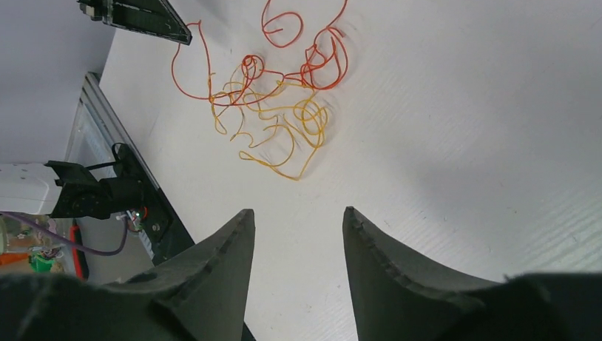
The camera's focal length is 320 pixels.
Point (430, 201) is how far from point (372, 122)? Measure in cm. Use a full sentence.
Point (430, 201) lies at a distance from point (372, 122) of about 9.5 cm.
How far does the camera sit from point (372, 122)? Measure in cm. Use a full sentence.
Point (372, 122) lies at roughly 32.2 cm from the camera.
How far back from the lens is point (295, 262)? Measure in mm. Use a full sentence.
The estimated depth of point (295, 262) from the camera is 394 mm.
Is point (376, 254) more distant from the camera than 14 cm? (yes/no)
No
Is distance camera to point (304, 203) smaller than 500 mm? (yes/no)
Yes
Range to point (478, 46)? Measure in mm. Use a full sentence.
Relative to the camera, point (478, 46) sits at a depth of 264 mm.
